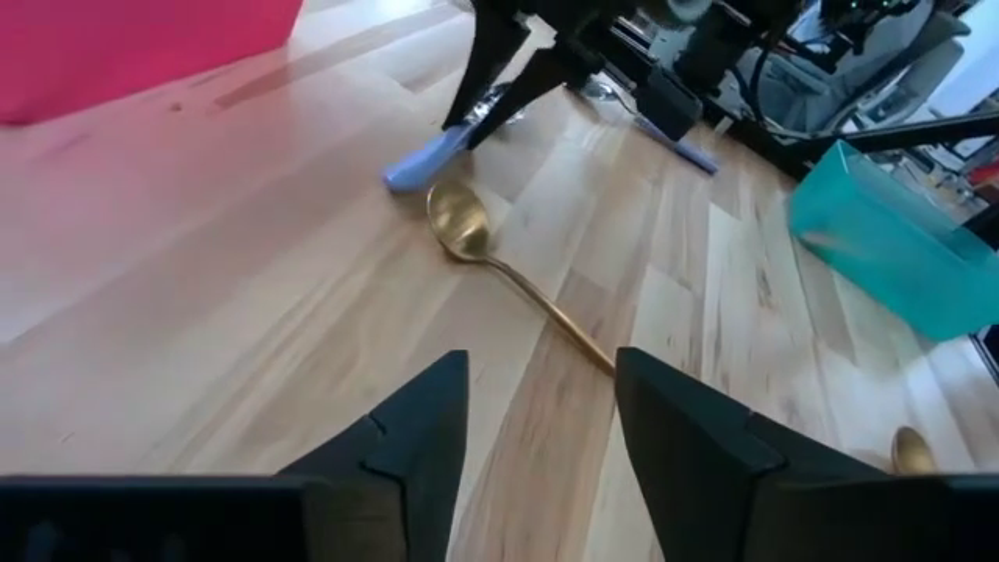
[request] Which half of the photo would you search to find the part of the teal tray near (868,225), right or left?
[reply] right
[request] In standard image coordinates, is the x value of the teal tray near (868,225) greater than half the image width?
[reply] yes
